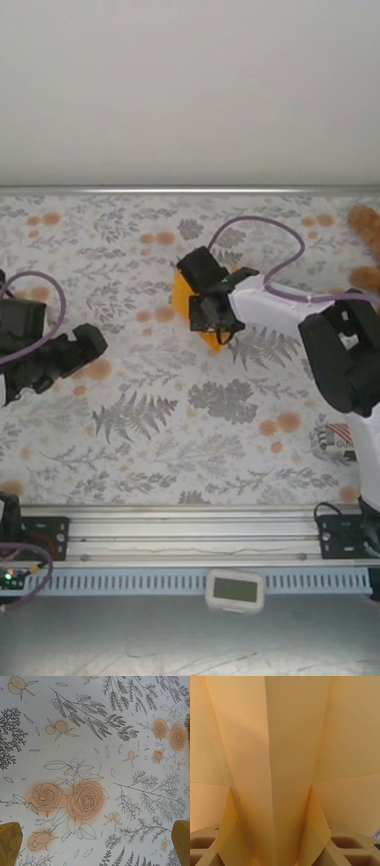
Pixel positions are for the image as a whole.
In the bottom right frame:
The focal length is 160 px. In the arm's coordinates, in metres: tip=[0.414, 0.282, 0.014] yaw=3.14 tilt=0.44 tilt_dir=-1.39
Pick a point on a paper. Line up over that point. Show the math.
Paper: pixel (271, 735)
Where the gripper would land: (272, 827)
Offset right in the image ≈ 0.002 m
Offset up in the image ≈ 0.048 m
Image right, in the arm's axes = (cos(yaw), sin(yaw)) = (cos(3.14), sin(3.14)) = (-1.000, 0.002)
Image up, in the arm's axes = (-sin(yaw), cos(yaw)) = (-0.002, -1.000)
Move = offset right × image right + offset up × image up = 0.002 × (-1.000, 0.002) + 0.048 × (-0.002, -1.000) = (-0.002, -0.048) m
Goal = tip + move = (0.414, 0.282) + (-0.002, -0.048) = (0.412, 0.234) m
Distance to move = √((-0.002)² + (-0.048)²) = 0.048 m
Already lined up (within 0.02 m)? 0.048 ≥ 0.02, so no
